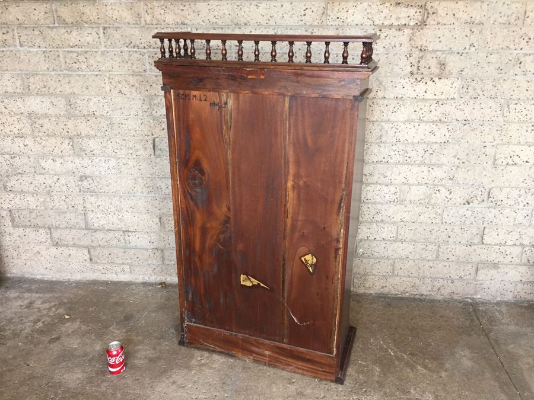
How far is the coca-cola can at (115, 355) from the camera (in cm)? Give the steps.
Edges: (113, 341), (118, 374)
Actual span: about 13.6 cm
Span in the image = sqrt((118 - 113)^2 + (374 - 341)^2) = 33 px
Focal length: about 450 px
Distance = focal length * actual span / span in the image = 450 * 13.6 / 33 = 185.5 cm
